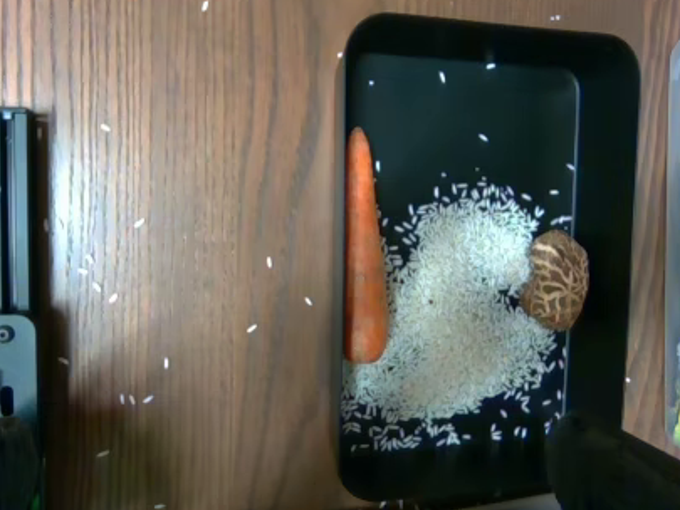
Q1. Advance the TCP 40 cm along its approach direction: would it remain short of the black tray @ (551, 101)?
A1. no

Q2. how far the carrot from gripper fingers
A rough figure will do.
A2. The gap from the gripper tips to the carrot is around 22 cm.

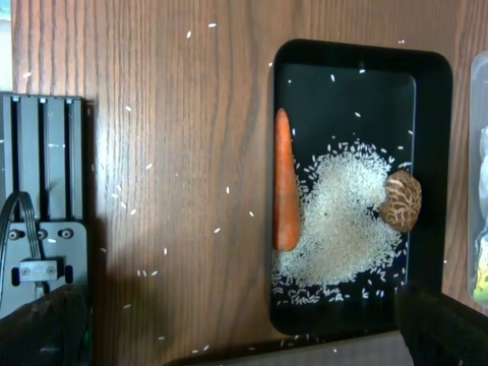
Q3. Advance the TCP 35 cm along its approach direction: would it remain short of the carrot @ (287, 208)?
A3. no

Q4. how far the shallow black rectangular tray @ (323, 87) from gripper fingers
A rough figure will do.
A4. The gap from the gripper tips to the shallow black rectangular tray is around 28 cm.

